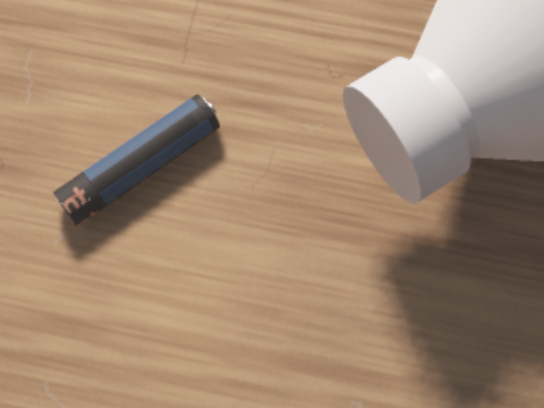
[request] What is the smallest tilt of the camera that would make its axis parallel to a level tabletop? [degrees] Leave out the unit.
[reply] 70
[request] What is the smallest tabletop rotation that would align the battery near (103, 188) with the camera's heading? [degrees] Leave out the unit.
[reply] 58
